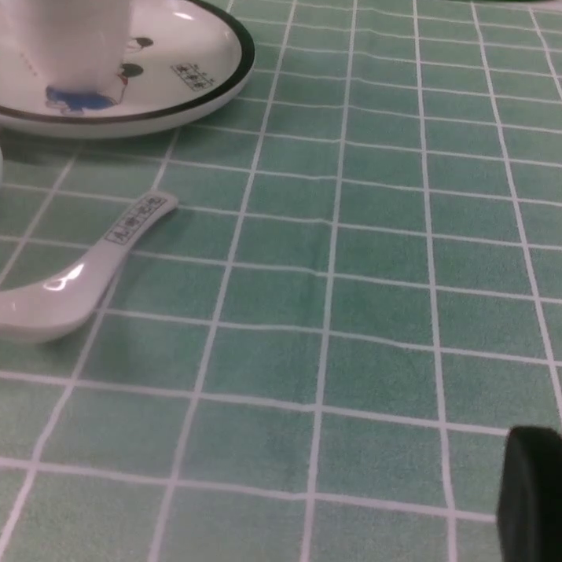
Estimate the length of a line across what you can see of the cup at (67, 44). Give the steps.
Real size ≈ 5.7 cm
Edge pixels: (19, 44), (126, 44)
Size in the image = 126 - 19 = 107 px
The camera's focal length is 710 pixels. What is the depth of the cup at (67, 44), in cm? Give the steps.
Depth = focal length · real size / size in the image = 710 · 5.7 / 107 = 37.8 cm
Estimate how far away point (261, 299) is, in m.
0.319
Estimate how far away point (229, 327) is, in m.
0.304
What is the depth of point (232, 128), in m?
0.421
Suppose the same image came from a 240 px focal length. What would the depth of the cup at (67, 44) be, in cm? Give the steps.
Depth = focal length · real size / size in the image = 240 · 5.7 / 107 = 12.8 cm
